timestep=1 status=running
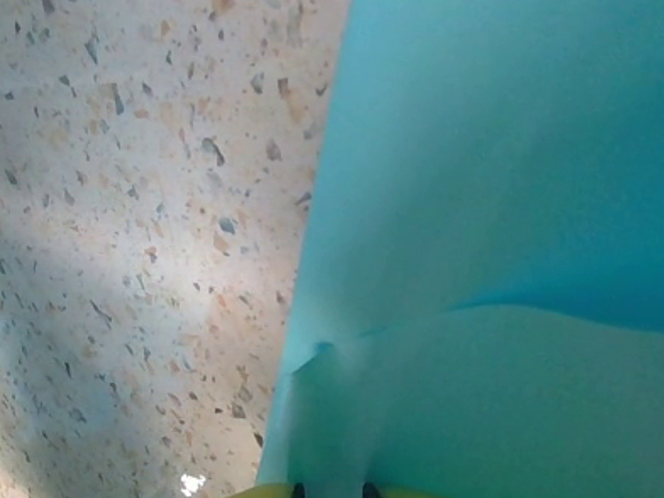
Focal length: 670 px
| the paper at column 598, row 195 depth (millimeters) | 58 |
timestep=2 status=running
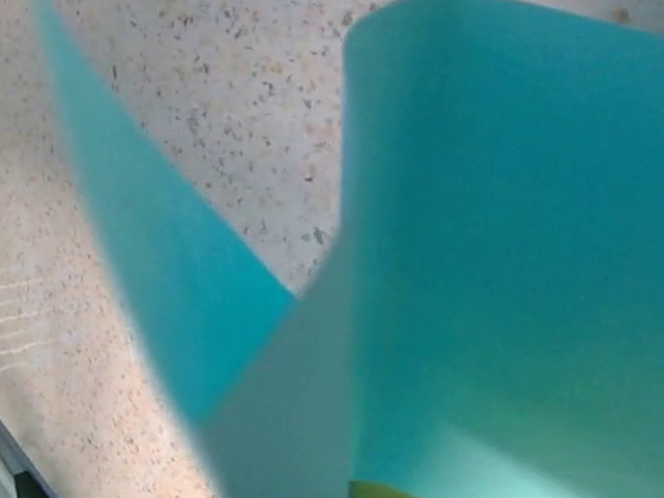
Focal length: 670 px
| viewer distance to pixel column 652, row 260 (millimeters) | 109 |
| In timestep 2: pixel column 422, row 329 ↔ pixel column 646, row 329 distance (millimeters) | 47 |
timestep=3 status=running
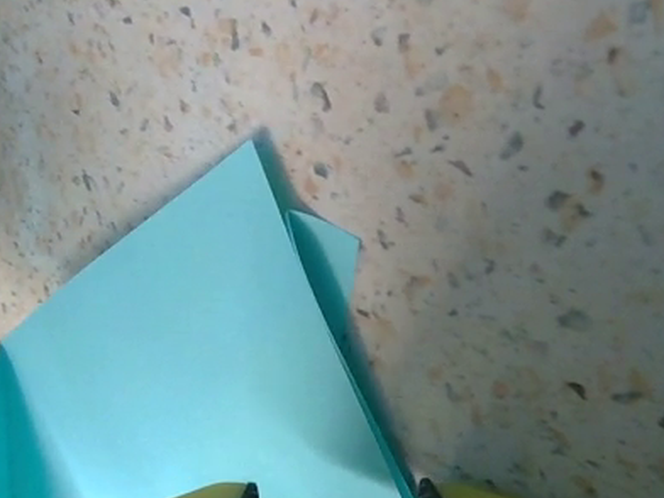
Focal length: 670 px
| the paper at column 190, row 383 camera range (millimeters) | 135 |
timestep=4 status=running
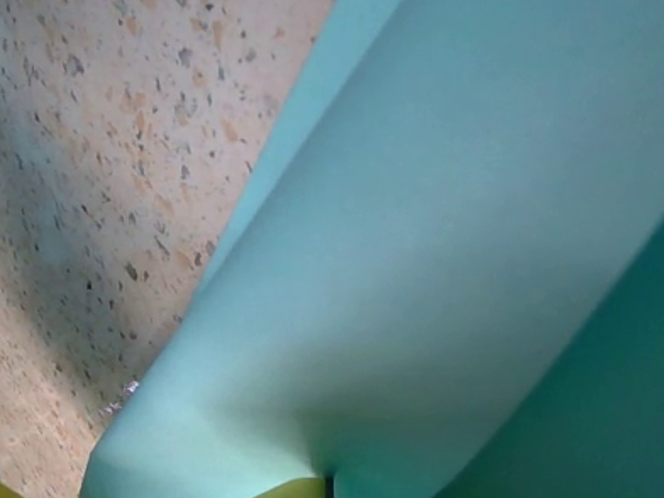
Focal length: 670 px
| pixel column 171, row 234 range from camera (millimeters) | 105 |
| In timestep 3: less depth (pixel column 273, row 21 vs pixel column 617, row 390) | pixel column 617, row 390 |
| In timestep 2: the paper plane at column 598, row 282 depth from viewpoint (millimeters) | 116 |
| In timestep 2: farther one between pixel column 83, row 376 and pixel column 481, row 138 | pixel column 83, row 376 |
